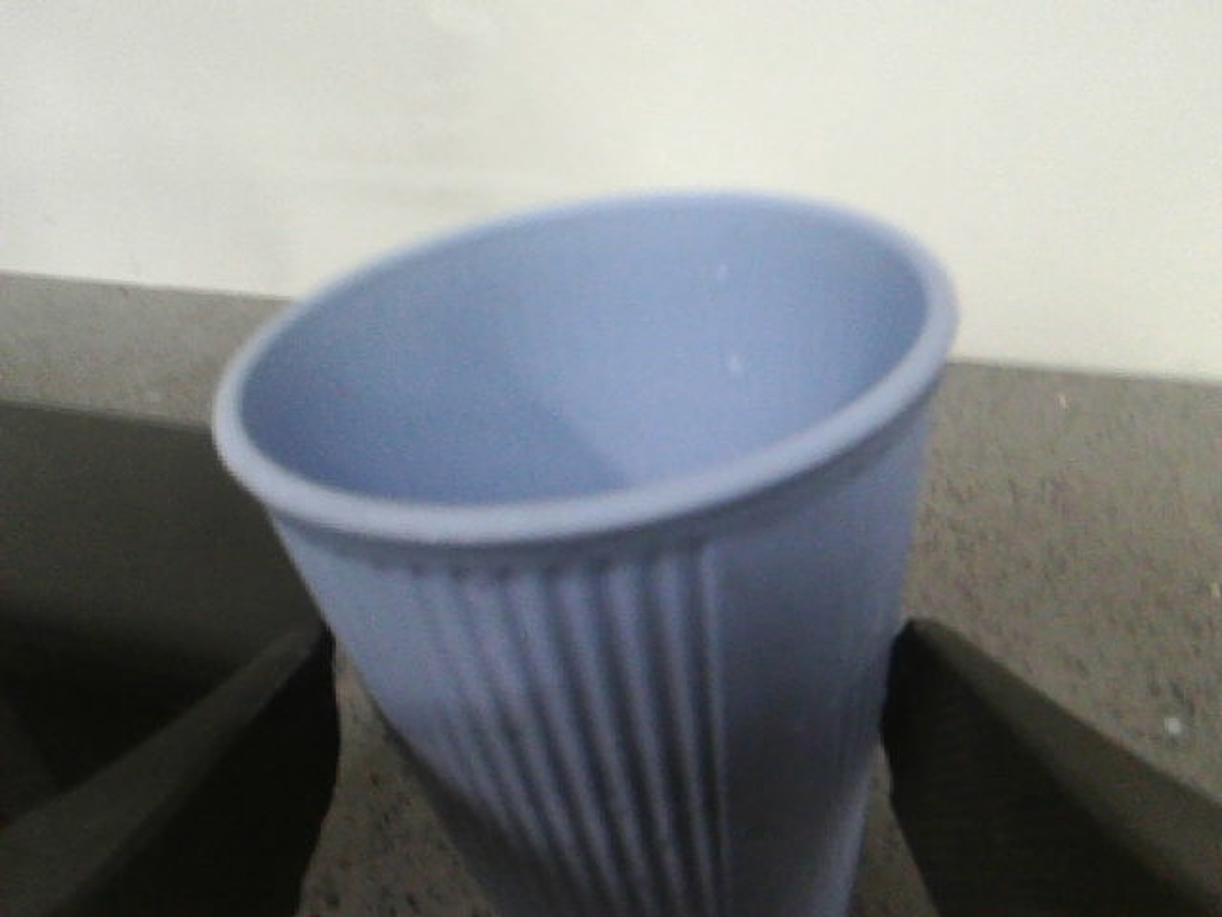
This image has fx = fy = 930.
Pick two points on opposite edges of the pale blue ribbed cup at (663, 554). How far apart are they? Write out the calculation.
Physical size ≈ 6.2 cm
Endpoints: (291, 554), (904, 554)
Size in the image = 904 − 291 = 613 px
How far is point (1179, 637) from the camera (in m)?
0.21
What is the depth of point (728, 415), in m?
0.13
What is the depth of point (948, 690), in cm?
9.7
